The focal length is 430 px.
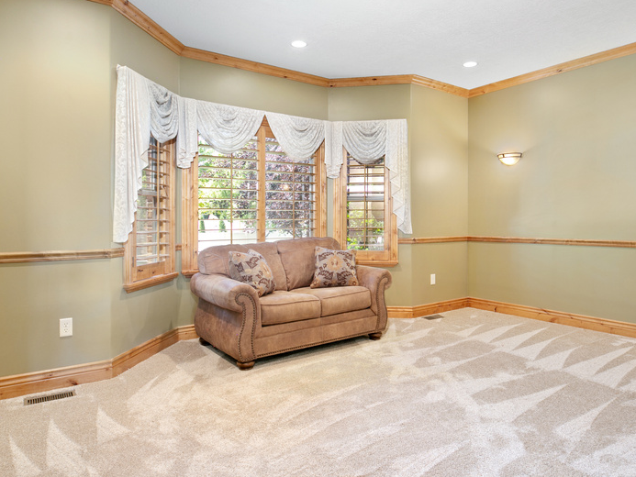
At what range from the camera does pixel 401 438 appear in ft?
7.35

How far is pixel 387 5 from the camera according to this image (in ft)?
10.5

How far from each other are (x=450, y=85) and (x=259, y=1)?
2.82 m

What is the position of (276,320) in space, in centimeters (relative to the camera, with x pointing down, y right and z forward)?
(64, -32, 338)

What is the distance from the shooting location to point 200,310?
3.85m

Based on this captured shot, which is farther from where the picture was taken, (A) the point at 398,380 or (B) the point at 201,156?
(B) the point at 201,156

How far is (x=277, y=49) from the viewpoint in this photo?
4066mm

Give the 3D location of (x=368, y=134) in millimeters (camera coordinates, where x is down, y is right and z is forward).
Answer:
(-1175, 574, 4800)

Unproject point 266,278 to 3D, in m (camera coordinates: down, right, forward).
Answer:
(0.34, -0.43, 3.68)

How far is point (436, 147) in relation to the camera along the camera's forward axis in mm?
5037

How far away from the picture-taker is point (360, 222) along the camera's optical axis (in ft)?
16.2

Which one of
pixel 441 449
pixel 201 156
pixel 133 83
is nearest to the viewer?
pixel 441 449

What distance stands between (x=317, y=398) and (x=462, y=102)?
4.15 metres

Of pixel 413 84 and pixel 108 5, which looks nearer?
pixel 108 5

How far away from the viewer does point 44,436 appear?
233cm

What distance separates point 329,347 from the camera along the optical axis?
3.85m

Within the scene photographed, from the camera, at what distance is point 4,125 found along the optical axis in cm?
279

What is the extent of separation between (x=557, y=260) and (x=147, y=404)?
415 centimetres

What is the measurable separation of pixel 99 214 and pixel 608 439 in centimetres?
341

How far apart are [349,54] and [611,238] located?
123 inches

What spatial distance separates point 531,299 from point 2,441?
476 cm

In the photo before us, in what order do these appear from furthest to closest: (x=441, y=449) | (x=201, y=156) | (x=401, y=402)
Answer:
(x=201, y=156)
(x=401, y=402)
(x=441, y=449)

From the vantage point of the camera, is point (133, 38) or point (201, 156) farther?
point (201, 156)
